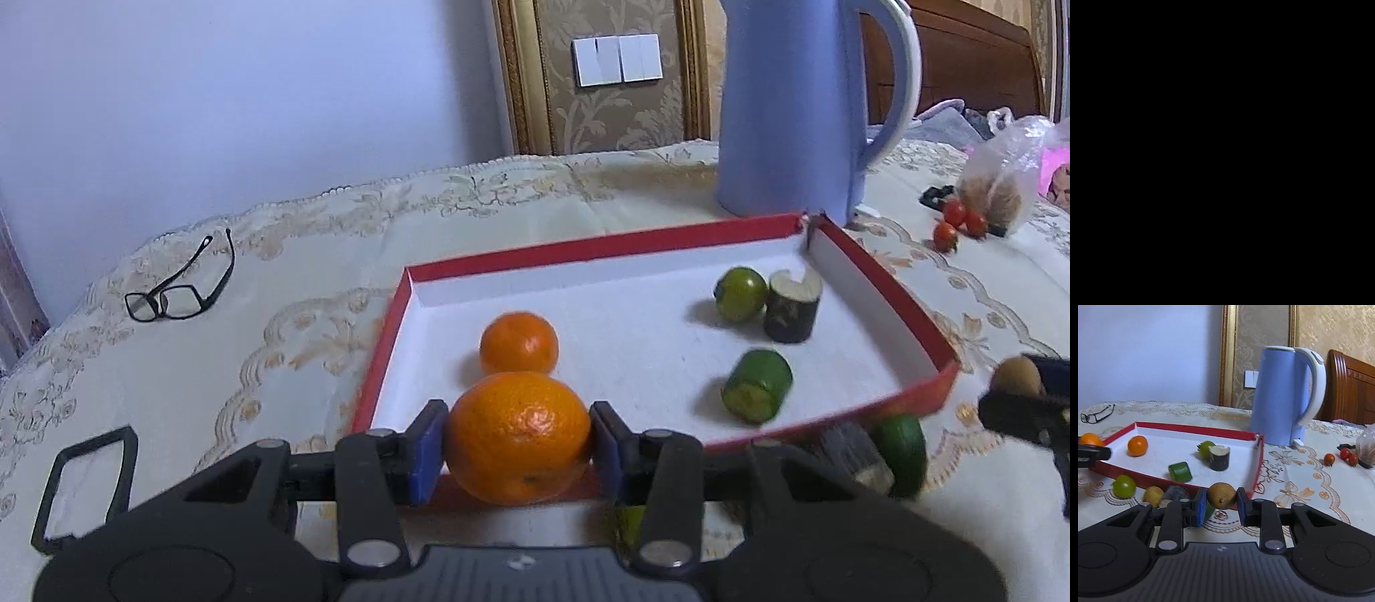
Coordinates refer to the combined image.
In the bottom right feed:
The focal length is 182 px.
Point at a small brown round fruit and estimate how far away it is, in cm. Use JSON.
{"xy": [1221, 496], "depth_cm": 13.2}
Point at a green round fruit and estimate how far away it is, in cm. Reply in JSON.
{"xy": [1124, 486], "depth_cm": 22.5}
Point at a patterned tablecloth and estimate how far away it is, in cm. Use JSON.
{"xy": [1308, 481], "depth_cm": 28.8}
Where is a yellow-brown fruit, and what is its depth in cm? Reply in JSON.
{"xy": [1153, 496], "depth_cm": 21.9}
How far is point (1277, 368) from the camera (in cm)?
35.3
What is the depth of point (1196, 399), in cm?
102.9
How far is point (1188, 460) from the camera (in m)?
0.338
